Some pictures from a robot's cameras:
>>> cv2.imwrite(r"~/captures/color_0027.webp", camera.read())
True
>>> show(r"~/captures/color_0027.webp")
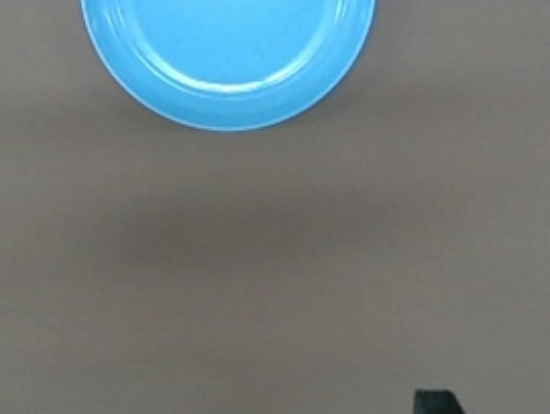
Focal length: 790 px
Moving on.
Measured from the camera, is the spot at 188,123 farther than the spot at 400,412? No
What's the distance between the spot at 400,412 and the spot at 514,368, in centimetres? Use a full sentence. Taking depth into account, the spot at 400,412 and the spot at 514,368 are 9.4 centimeters apart.
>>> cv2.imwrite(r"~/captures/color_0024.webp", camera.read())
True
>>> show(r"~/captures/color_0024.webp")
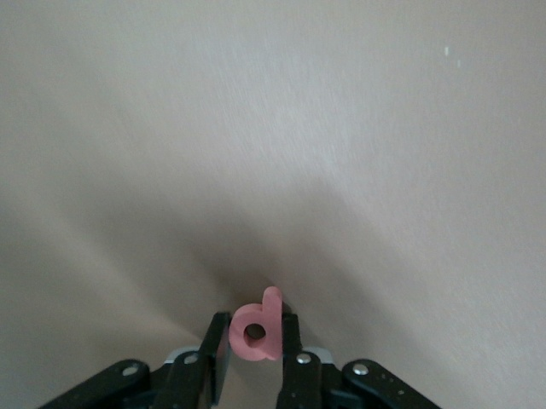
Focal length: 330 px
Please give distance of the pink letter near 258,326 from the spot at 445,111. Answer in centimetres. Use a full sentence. The pink letter near 258,326 and the spot at 445,111 are 13.2 centimeters apart.
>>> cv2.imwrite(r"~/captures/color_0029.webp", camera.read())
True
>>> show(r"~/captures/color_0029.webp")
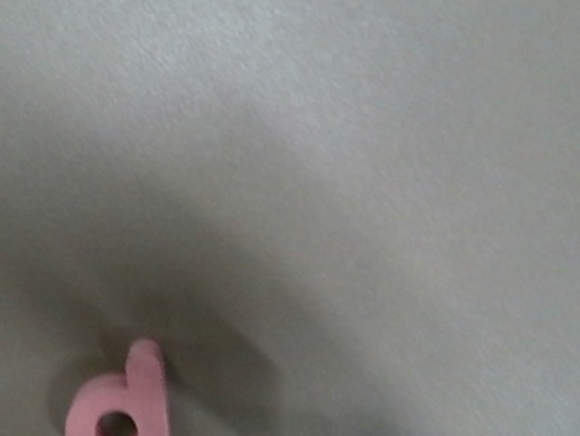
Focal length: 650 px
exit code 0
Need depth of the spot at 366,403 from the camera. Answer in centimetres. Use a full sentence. The camera depth at the spot at 366,403 is 17.0 centimeters.
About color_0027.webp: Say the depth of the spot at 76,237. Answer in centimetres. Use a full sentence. From the lens, the spot at 76,237 is about 58.6 centimeters away.
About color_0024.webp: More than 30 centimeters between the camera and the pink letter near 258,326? No
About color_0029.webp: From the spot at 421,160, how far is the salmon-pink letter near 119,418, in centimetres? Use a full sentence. A string stretched from the spot at 421,160 to the salmon-pink letter near 119,418 would measure 9.9 centimeters.
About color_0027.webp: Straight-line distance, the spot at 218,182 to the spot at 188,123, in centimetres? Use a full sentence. The Euclidean distance from the spot at 218,182 to the spot at 188,123 measures 5.5 centimeters.
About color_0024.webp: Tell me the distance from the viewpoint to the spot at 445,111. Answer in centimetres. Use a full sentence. The estimated depth of the spot at 445,111 from the camera is 15.1 centimeters.
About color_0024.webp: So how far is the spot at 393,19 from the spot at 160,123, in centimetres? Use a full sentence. The Euclidean distance from the spot at 393,19 to the spot at 160,123 measures 11.7 centimeters.
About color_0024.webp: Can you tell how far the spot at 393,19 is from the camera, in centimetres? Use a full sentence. The spot at 393,19 appears at a camera distance of 14.8 centimeters.
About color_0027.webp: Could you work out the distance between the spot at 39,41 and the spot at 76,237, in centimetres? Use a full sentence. In the real scene, the spot at 39,41 and the spot at 76,237 are separated by 14.7 centimeters, point to point.
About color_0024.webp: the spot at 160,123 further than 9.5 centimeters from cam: Yes
